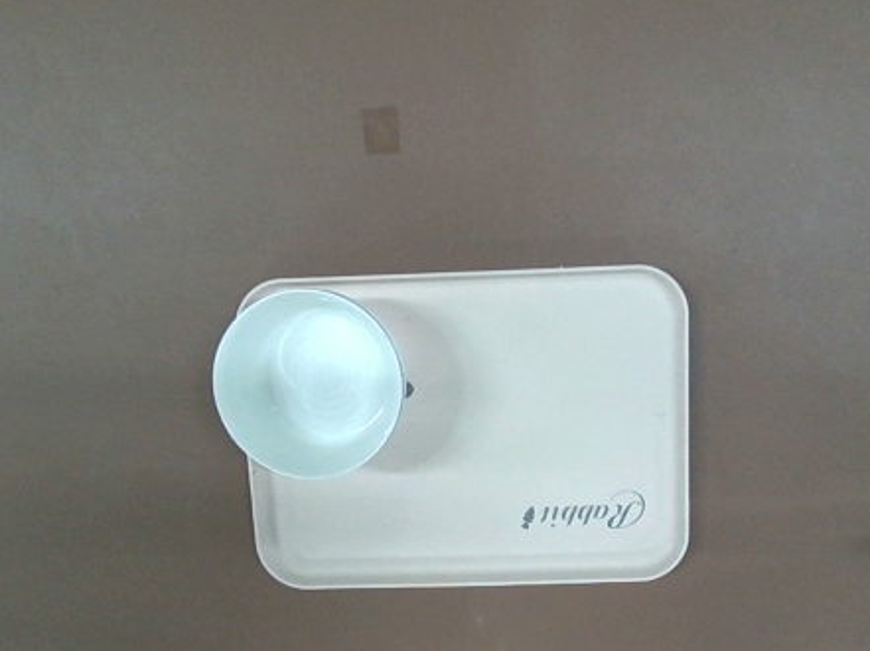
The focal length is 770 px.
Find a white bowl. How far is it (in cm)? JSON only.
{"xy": [310, 369], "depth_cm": 51.5}
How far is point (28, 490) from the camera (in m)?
0.554
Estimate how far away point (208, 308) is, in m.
0.529
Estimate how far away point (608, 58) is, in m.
0.493
